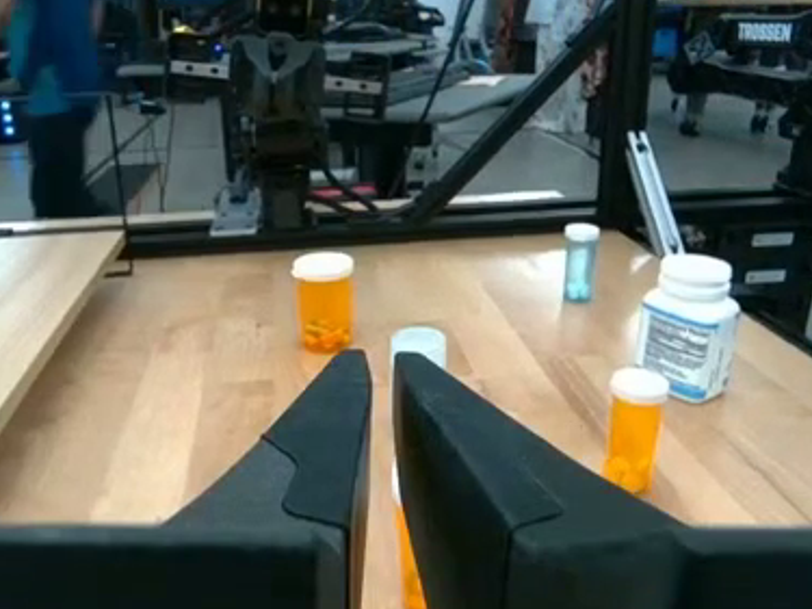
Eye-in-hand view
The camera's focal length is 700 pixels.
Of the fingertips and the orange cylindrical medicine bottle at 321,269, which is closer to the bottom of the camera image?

the fingertips

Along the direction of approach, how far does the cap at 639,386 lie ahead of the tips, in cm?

20.2

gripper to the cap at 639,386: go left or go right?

right

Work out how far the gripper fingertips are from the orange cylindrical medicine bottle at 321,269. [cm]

39.8

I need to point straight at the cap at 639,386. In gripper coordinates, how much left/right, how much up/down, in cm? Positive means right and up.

(14.8, -11.4)

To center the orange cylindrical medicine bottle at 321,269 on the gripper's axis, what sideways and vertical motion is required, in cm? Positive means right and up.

(-0.4, -11.9)

